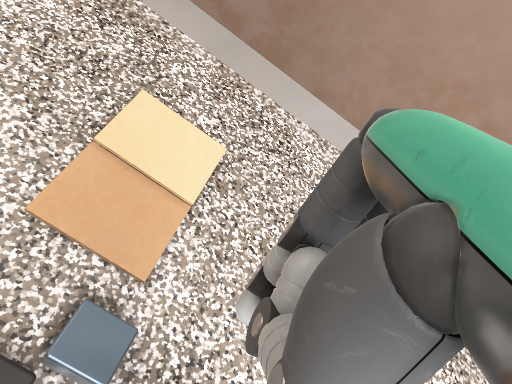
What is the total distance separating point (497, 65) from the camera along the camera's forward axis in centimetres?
60.7

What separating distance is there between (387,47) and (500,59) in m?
0.157

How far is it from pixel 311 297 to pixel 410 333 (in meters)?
0.026

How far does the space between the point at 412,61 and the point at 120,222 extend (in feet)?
1.629

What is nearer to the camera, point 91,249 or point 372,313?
point 372,313

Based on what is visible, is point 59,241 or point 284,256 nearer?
point 284,256

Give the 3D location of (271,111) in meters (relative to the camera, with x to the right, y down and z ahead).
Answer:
(0.023, -0.118, 0.614)

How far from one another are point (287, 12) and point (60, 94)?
0.373 meters

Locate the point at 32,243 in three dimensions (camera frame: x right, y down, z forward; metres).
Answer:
(-0.187, 0.043, 0.351)

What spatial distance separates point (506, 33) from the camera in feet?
1.891

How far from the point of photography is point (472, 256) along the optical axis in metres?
0.081

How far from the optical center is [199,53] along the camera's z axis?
59.8 centimetres

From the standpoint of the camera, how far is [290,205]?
533 millimetres

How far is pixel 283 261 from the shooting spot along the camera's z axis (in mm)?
184

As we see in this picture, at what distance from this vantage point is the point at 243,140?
0.551 metres

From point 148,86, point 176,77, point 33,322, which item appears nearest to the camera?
point 33,322

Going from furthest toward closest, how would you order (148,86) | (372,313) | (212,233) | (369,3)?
1. (369,3)
2. (148,86)
3. (212,233)
4. (372,313)

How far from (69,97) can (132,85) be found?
0.079 meters

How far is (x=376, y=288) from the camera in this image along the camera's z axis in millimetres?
93

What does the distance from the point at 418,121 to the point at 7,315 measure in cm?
32.3

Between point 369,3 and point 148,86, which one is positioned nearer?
point 148,86

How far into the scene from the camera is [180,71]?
1.829ft

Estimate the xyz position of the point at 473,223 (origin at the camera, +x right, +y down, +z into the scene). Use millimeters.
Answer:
(43, 6, 84)
